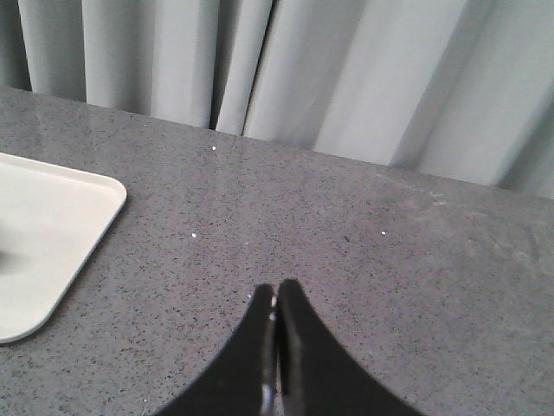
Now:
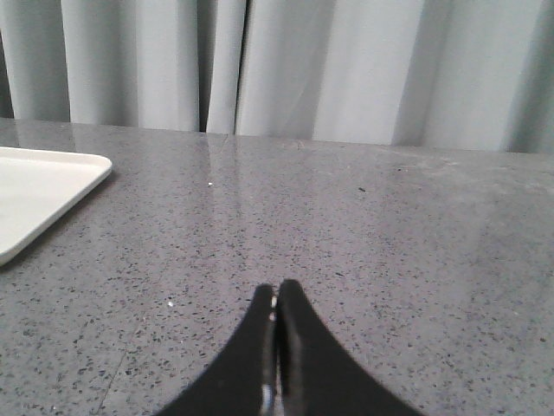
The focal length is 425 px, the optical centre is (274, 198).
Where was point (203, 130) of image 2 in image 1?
[213, 126]
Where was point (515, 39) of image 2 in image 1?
[530, 89]
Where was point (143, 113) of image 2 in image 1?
[156, 99]
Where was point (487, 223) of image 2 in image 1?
[445, 297]
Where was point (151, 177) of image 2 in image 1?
[160, 203]
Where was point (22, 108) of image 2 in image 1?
[38, 78]
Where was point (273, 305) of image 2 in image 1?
on the gripper
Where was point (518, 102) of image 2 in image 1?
[518, 146]
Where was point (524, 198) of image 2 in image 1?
[488, 263]
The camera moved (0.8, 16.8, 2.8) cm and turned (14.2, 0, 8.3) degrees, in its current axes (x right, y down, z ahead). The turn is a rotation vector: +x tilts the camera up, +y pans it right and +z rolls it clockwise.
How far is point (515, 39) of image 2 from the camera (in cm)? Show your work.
In image 1: (530, 89)
Lens distortion: small
With the camera's turn undone = (530, 89) rotated by (-14.2, 0, -8.3) degrees = (509, 162)
Disparity in y = 162 − 39 = 123 px
Pixels from centre = 162 − 198 = -36 px
Depth = (focal length × move down − pixels from centre × move ahead) / disparity = (425 × 16.8 − (-36) × 2.8) / 123 = (7140 − (-100.8)) / 123 = 7240.8 / 123 = 58.9 cm
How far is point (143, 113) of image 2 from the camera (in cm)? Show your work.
In image 1: (156, 99)
Lens distortion: small
With the camera's turn undone = (156, 99) rotated by (-14.2, 0, -8.3) degrees = (153, 223)
Disparity in y = 223 − 113 = 110 px
Pixels from centre = 223 − 198 = 25 px
Depth = (focal length × move down − pixels from centre × move ahead) / disparity = (425 × 16.8 − 25 × 2.8) / 110 = (7140 − 70) / 110 = 7070 / 110 = 64.3 cm
